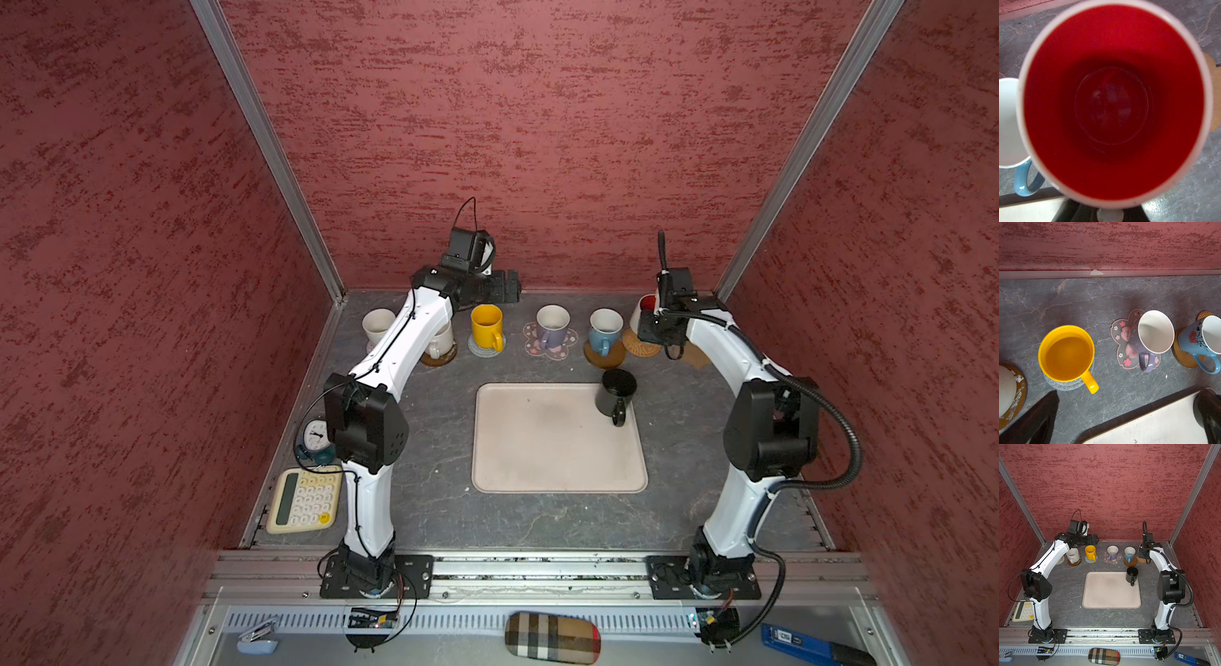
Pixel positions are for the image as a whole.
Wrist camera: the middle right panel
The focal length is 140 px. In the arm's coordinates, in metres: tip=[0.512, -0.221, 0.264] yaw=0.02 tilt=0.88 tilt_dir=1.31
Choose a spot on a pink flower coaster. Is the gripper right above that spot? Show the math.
Pink flower coaster: at (1120, 331)
Where the gripper would land: (1097, 384)
Gap right in the image ≈ 0.062 m
Gap up in the image ≈ 0.113 m
Image right, in the arm's axes = (cos(yaw), sin(yaw)) = (cos(0.02), sin(0.02)) = (1.000, 0.020)
Image up, in the arm's axes = (-sin(yaw), cos(yaw)) = (-0.020, 1.000)
Move = gap right * image right + gap up * image up = 0.062 * (1.000, 0.020) + 0.113 * (-0.020, 1.000) = (0.060, 0.114) m
Goal = tip + move = (0.512, -0.221) + (0.060, 0.114) = (0.572, -0.107) m
Distance to move = sqrt(0.060^2 + 0.114^2) = 0.129 m
Lined up (within 0.02 m)? 0.129 >= 0.02, so no
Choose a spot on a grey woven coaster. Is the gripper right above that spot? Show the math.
Grey woven coaster: at (1062, 386)
Where the gripper would land: (1097, 384)
Gap right in the image ≈ -0.059 m
Gap up in the image ≈ -0.006 m
Image right, in the arm's axes = (cos(yaw), sin(yaw)) = (cos(0.02), sin(0.02)) = (1.000, 0.020)
Image up, in the arm's axes = (-sin(yaw), cos(yaw)) = (-0.020, 1.000)
Move = gap right * image right + gap up * image up = -0.059 * (1.000, 0.020) + (-0.006) * (-0.020, 1.000) = (-0.059, -0.007) m
Goal = tip + move = (0.512, -0.221) + (-0.059, -0.007) = (0.453, -0.228) m
Distance to move = sqrt((-0.059)^2 + (-0.007)^2) = 0.059 m
Lined up (within 0.02 m)? 0.059 >= 0.02, so no
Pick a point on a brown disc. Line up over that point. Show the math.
Brown disc: at (1019, 393)
Where the gripper would land: (1097, 384)
Gap right in the image ≈ -0.130 m
Gap up in the image ≈ -0.013 m
Image right, in the arm's axes = (cos(yaw), sin(yaw)) = (cos(0.02), sin(0.02)) = (1.000, 0.020)
Image up, in the arm's axes = (-sin(yaw), cos(yaw)) = (-0.020, 1.000)
Move = gap right * image right + gap up * image up = -0.130 * (1.000, 0.020) + (-0.013) * (-0.020, 1.000) = (-0.130, -0.016) m
Goal = tip + move = (0.512, -0.221) + (-0.130, -0.016) = (0.382, -0.237) m
Distance to move = sqrt((-0.130)^2 + (-0.016)^2) = 0.131 m
Lined up to begin with (within 0.02 m)? 0.131 >= 0.02, so no
